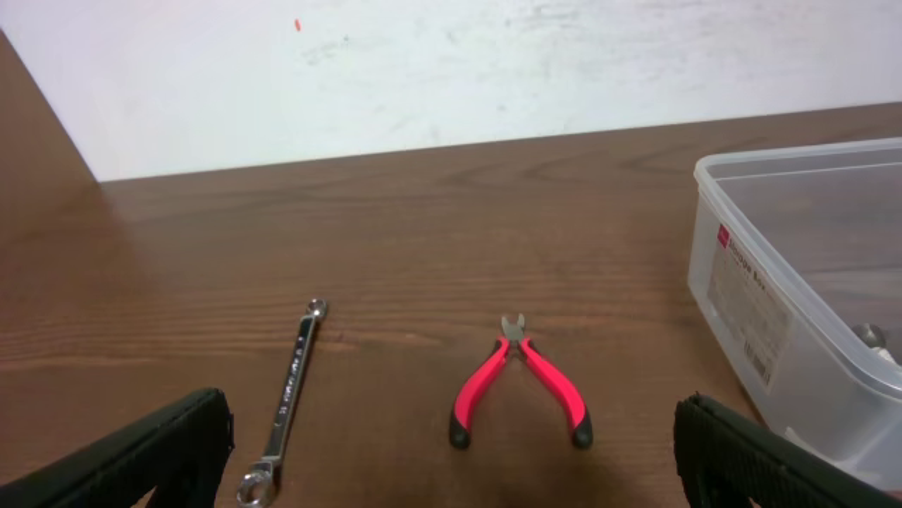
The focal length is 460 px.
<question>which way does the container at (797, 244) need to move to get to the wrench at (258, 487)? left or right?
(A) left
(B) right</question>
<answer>A</answer>
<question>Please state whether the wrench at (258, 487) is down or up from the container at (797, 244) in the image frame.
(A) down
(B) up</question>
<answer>A</answer>
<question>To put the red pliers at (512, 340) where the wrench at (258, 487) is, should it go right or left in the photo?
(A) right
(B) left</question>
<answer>B</answer>
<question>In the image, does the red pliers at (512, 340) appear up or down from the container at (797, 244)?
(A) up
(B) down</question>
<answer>B</answer>
